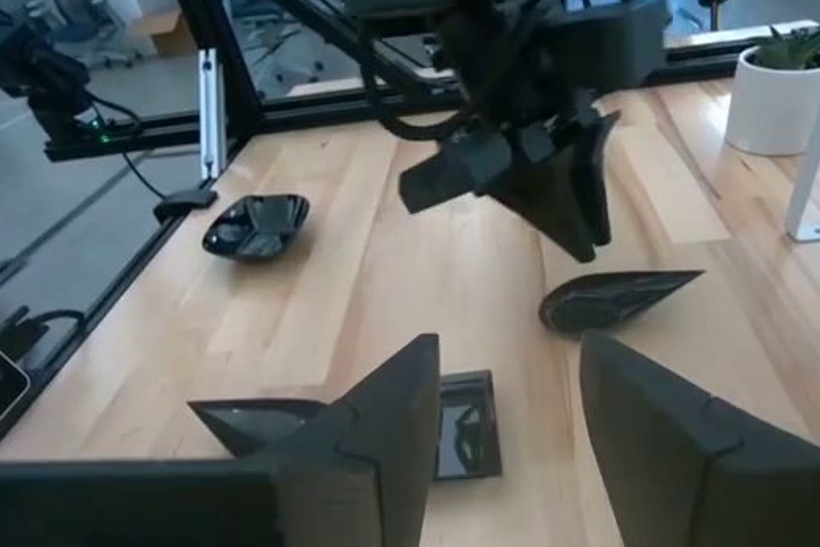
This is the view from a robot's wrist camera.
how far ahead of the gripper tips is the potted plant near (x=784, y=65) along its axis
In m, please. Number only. 0.354
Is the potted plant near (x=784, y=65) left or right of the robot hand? right
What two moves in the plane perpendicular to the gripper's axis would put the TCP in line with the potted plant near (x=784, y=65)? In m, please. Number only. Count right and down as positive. 0.250, -0.063
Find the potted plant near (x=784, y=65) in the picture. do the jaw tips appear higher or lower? lower
